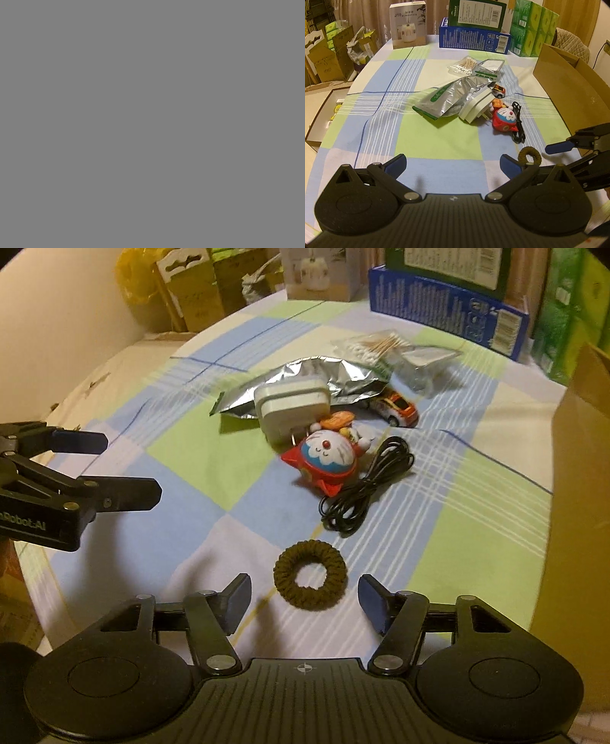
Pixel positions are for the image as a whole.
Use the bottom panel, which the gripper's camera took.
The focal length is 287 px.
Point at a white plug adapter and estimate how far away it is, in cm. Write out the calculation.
Pixel: (291, 407)
Opposite edges: (258, 419), (331, 402)
Apparent size = sqrt((331 - 258)**2 + (419 - 402)**2) = 75 px
Actual size ~ 6.0 cm
Distance = focal length * actual size / apparent size = 287 * 6.0 / 75 = 23.0 cm
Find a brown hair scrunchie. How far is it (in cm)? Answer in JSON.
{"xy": [309, 579], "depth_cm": 19.3}
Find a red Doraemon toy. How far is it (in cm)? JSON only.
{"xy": [328, 460], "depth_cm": 19.8}
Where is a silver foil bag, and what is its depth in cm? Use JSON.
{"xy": [350, 380], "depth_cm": 25.6}
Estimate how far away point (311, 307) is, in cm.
45.1
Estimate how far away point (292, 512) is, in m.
0.223
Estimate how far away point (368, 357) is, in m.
0.314
